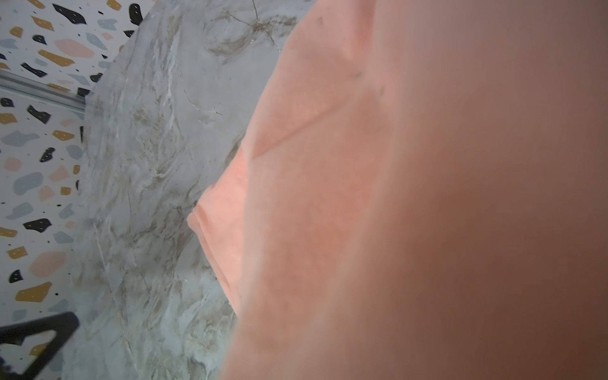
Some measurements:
(1) the depth at the point at column 89, row 156 (centimeters)? Digits only.
Solution: 51.7
(2) the depth at the point at column 160, row 77 (centimeters)? Digits only.
Solution: 33.4
(3) the depth at the point at column 95, row 297 (centimeters)? Digits only.
Solution: 39.9
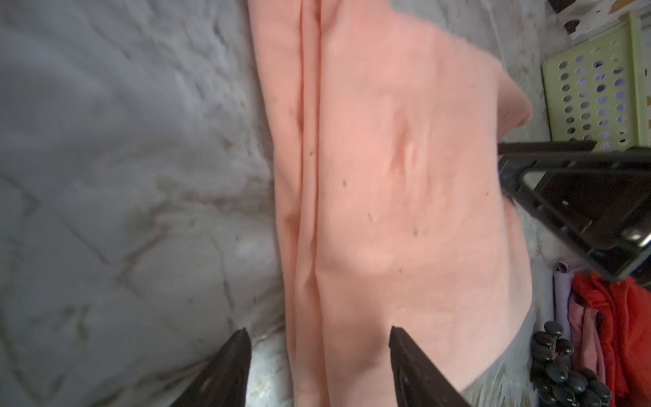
(4) the depth at the point at column 405, row 132 (centimeters)? Digits only.
Solution: 11.2
(5) the depth at the point at column 198, row 37 (centimeters)? Digits only.
Solution: 9.4
(6) the depth at the point at column 376, row 313 (centimeters)? Digits only.
Solution: 10.6
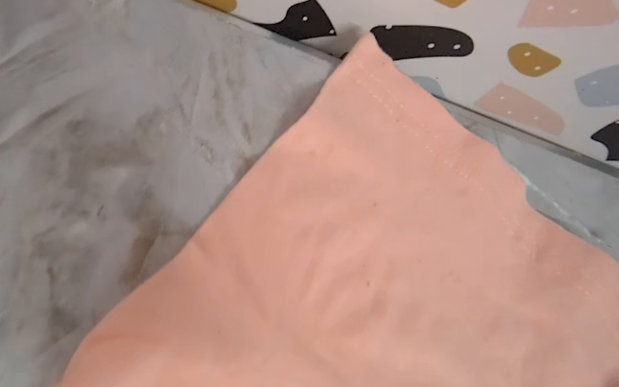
(7) the depth at the point at column 560, row 141 (centimeters)? Digits only.
Solution: 31.4
(8) the depth at the point at column 377, row 73 (centimeters)? Digits only.
Solution: 22.7
(9) the depth at the point at column 180, row 371 (centimeters)? Digits only.
Solution: 14.8
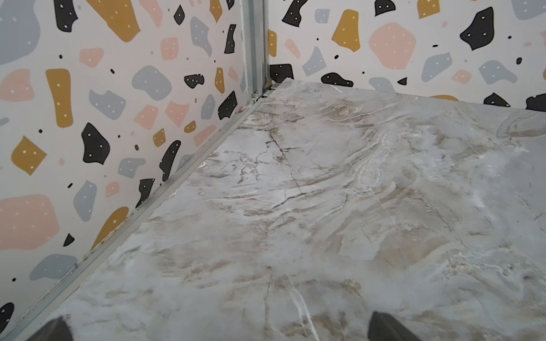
(10) the depth at the point at column 222, row 76 (centimeters)? Digits only.
Solution: 46.1
(11) the depth at the point at column 368, row 286 (centimeters)? Digits only.
Solution: 23.2
(12) the depth at the point at column 366, row 284 (centimeters)? Digits only.
Solution: 23.3
